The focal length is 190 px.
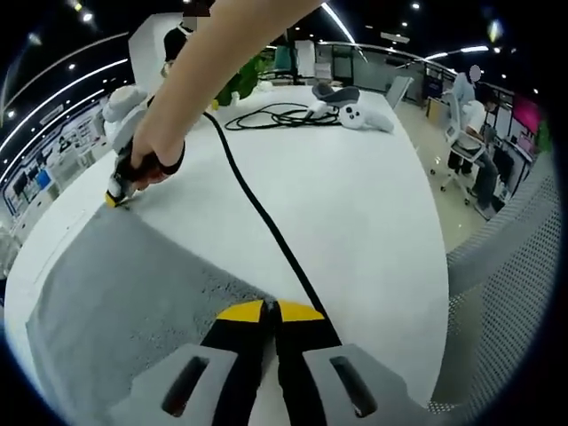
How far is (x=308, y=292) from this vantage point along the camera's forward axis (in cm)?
13.0

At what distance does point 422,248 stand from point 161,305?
9.65 inches

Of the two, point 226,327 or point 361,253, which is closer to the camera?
point 226,327

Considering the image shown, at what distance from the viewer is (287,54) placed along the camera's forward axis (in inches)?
46.94

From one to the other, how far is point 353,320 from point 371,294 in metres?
0.026

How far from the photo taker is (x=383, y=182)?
0.730 ft

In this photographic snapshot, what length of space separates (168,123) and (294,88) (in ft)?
4.294

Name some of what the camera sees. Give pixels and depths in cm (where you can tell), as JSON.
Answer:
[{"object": "white table", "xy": [355, 203], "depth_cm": 19.6}, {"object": "grey towel", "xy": [124, 302]}]

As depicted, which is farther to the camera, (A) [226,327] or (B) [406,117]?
(B) [406,117]

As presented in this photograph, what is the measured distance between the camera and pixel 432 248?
14.0cm

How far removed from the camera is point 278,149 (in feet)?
1.014

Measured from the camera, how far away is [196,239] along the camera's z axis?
0.175 meters

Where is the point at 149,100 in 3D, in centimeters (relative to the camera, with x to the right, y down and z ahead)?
(-16.1, -14.4, 16.1)

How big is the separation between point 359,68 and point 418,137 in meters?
3.631

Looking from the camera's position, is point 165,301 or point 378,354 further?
point 165,301

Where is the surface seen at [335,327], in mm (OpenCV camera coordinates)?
(39, 76, 108)

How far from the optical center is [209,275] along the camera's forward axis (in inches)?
5.69

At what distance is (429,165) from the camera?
175.1cm
